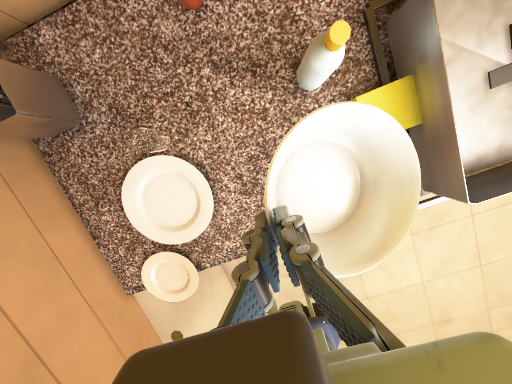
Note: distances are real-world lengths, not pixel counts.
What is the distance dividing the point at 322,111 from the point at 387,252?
5.59 inches

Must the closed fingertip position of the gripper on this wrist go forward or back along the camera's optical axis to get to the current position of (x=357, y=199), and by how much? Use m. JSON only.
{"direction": "forward", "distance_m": 0.062}

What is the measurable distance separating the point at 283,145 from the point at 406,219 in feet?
0.465

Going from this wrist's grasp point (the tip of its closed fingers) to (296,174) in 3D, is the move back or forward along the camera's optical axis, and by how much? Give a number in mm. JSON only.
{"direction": "forward", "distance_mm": 42}

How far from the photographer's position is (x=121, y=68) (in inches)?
20.06

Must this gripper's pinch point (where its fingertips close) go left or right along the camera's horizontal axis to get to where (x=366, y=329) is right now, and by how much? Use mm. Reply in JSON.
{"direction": "right", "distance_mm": 17}

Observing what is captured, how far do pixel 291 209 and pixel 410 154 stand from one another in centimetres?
11.9

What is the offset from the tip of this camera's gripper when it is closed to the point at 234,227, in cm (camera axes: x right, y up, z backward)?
(-8.0, -7.3, -42.9)

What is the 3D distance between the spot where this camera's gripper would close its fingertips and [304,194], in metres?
0.066

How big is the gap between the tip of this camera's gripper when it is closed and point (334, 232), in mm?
92

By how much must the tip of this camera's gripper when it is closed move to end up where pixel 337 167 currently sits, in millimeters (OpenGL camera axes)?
(72, 58, -52)

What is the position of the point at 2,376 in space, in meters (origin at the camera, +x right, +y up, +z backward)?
(-0.462, -0.336, -0.370)

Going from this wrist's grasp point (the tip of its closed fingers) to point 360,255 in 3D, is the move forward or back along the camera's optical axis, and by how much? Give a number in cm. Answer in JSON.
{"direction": "forward", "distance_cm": 2.9}

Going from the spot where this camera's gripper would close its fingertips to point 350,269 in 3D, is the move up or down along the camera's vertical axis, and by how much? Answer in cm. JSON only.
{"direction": "down", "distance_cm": 3.9}

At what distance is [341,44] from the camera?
1.012ft

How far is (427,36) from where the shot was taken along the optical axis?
1.243 ft

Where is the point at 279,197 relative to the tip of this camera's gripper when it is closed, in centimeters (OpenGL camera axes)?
(0.8, 2.6, -4.1)

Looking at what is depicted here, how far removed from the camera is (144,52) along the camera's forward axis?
49.9cm

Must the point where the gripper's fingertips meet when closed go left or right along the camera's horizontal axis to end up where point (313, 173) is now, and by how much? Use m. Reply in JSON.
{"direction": "right", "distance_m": 0.045}

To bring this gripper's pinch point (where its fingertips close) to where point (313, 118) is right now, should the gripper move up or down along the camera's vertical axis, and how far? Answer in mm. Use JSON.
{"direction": "up", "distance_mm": 91}
